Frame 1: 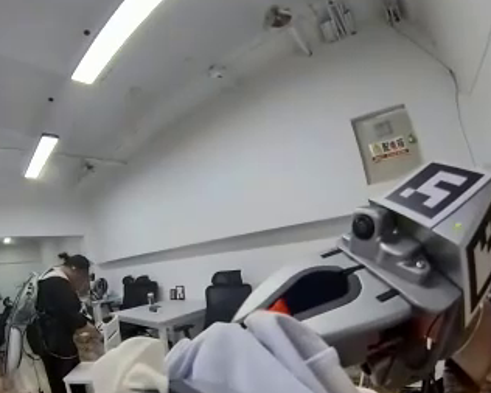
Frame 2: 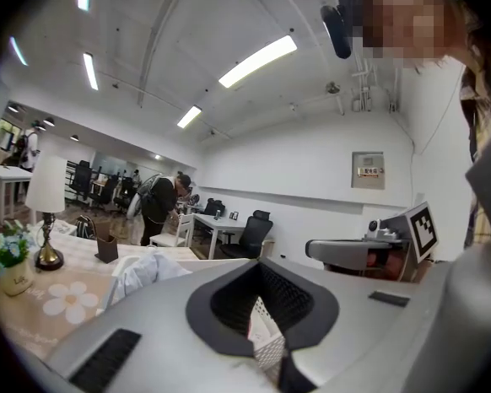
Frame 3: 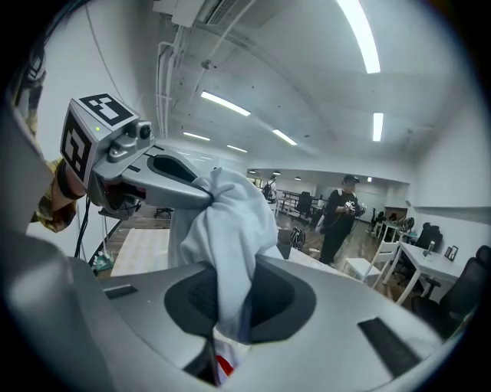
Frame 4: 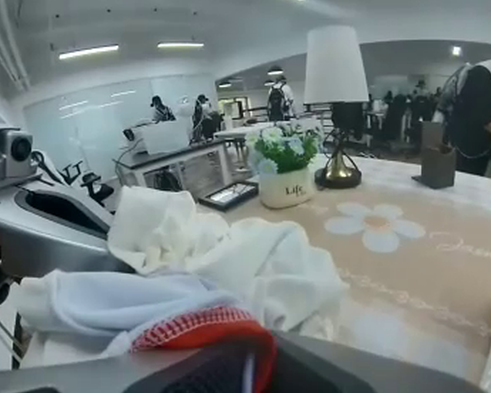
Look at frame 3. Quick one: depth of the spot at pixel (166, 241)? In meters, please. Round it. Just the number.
0.6
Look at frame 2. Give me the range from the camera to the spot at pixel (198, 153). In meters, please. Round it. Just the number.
4.4
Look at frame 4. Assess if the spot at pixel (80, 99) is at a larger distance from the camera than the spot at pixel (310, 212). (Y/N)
Y
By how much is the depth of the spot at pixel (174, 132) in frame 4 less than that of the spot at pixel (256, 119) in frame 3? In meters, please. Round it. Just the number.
2.0
